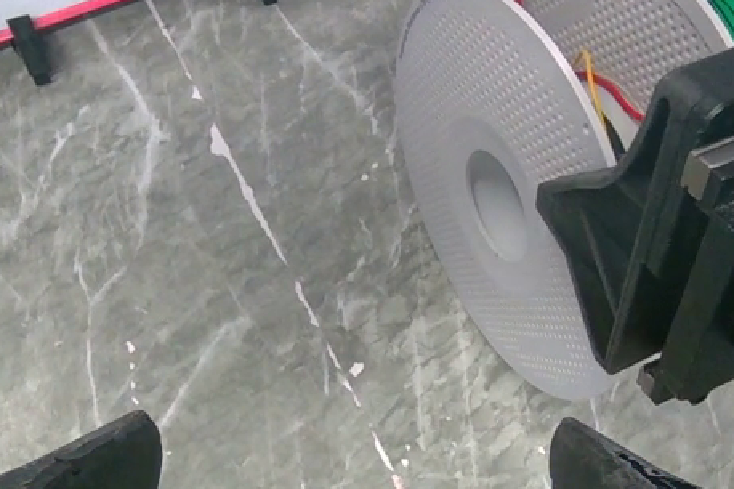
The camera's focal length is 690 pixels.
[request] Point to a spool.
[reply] (491, 214)
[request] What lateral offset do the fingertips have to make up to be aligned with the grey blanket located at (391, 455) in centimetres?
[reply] Can't see any grey blanket
